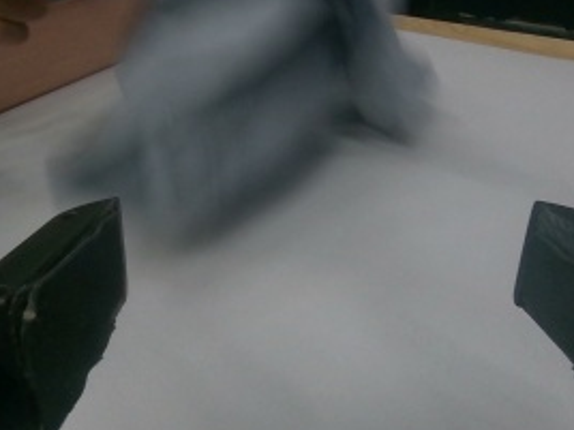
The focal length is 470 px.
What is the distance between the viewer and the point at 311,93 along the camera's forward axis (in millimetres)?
298

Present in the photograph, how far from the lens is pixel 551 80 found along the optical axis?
36.2 cm

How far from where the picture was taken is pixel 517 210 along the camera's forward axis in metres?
0.252

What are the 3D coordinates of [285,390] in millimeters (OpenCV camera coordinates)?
(-1, 69, 186)

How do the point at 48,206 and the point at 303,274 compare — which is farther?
the point at 48,206

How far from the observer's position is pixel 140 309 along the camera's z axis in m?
0.222

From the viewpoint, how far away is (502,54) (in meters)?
0.404

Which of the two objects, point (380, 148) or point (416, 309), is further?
point (380, 148)

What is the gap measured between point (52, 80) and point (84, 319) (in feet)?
1.338

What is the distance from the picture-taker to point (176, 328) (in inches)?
8.37

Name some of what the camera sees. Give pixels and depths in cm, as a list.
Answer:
- blurred cloth (258, 93): 27.7 cm

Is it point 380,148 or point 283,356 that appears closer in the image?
point 283,356

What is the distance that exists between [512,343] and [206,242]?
0.153m

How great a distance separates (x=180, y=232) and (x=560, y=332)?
0.685ft

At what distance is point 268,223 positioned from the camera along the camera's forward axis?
0.260 m

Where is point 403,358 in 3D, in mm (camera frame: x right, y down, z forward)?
(47, 58, 192)

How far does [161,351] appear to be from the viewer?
0.204 meters
